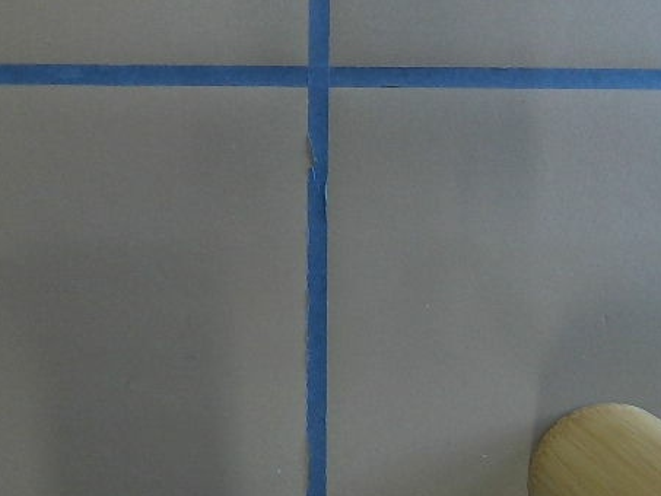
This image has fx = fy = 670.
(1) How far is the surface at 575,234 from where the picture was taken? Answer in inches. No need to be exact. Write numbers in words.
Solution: thirteen inches
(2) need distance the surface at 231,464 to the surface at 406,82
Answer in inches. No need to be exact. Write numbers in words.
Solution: eight inches
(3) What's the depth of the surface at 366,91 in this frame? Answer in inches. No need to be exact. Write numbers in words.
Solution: thirteen inches
